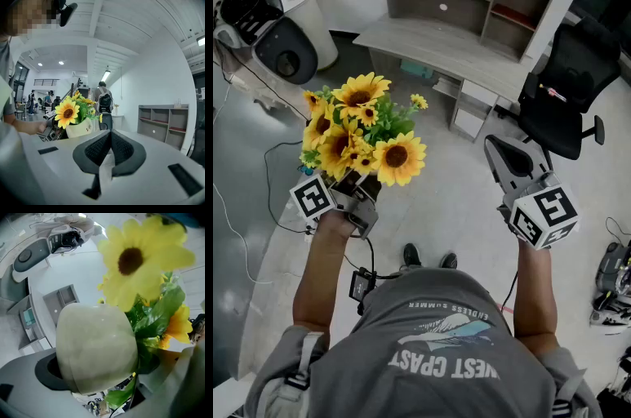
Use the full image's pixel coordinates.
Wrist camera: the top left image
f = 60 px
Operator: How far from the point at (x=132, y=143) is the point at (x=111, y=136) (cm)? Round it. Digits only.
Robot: 4
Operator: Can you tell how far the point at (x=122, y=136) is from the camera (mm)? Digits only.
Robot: 79
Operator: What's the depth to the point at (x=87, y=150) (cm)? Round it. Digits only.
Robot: 6
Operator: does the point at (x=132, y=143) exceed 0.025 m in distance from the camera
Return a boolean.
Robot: True
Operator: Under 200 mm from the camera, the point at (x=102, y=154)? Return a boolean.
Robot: True
